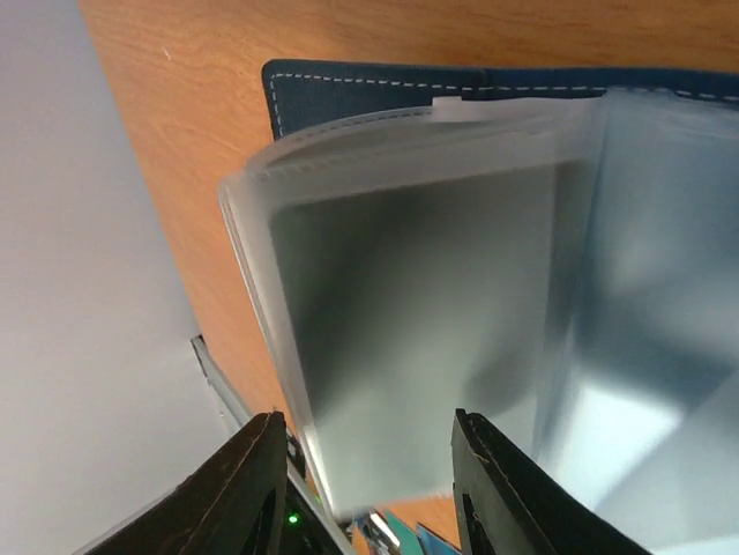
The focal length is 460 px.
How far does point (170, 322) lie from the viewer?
641 mm

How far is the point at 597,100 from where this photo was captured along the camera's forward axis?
72 mm

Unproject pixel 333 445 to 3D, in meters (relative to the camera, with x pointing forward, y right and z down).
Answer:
(0.109, -0.008, 0.041)

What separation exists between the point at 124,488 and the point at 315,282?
82.2cm

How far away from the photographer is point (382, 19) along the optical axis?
4.33 inches

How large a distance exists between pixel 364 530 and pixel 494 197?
1.114 feet

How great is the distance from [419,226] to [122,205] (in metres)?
0.543

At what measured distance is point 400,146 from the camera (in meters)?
0.071

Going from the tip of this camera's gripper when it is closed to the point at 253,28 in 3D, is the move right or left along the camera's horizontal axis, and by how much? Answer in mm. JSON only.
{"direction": "left", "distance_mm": 41}

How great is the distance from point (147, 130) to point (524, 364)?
1.178ft

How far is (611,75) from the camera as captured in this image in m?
0.073

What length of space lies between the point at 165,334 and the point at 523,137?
663 mm

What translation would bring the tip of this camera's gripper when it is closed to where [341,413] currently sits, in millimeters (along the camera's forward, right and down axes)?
(7, -6, -3)

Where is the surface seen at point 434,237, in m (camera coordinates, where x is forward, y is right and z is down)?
(0.079, 0.012, -0.006)

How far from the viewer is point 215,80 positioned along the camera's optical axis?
20.7 cm

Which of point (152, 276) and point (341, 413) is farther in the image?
point (152, 276)

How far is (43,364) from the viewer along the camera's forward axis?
556mm

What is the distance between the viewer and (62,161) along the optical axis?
472 millimetres

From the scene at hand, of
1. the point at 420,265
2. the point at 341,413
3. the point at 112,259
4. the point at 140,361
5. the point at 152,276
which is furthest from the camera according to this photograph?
the point at 140,361

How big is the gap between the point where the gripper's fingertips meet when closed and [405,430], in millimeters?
14

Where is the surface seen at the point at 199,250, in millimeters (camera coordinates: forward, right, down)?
(390, -144, -21)

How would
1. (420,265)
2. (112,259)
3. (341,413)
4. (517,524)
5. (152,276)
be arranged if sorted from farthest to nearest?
(152,276) → (112,259) → (341,413) → (420,265) → (517,524)

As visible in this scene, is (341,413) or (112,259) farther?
(112,259)

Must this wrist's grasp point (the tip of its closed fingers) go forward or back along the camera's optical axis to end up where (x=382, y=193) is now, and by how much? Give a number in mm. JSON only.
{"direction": "back", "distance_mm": 21}

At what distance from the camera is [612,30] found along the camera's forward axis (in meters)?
0.072

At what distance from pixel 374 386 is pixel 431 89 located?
0.202 ft
